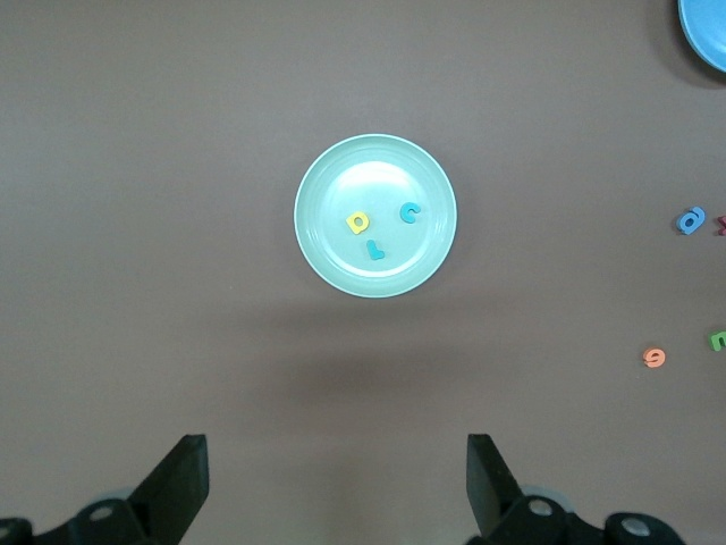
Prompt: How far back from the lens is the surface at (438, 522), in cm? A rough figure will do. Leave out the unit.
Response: 63

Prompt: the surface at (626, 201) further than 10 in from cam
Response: Yes

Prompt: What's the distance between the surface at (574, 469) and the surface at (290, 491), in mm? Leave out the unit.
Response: 402

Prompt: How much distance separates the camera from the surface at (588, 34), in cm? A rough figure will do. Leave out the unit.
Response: 52

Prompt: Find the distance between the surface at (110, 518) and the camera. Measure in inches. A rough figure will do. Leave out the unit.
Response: 4

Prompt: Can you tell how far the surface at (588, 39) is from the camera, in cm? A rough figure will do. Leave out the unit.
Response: 52

